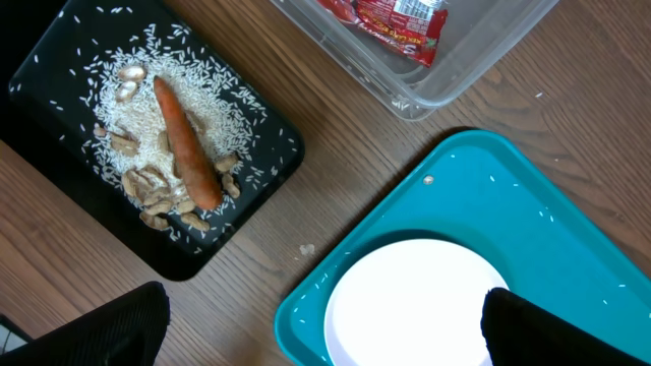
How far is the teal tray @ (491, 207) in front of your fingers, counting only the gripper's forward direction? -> about 0.205 m
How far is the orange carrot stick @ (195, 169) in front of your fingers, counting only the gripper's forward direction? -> about 0.204 m
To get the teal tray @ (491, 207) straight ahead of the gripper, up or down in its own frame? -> down
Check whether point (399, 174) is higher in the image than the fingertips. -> yes
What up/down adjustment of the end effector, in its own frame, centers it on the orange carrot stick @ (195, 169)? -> 0.047 m down
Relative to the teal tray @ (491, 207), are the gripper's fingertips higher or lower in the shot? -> lower
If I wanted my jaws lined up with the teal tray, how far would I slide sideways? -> 0.159 m to the right
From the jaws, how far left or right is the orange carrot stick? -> 0.119 m to the left
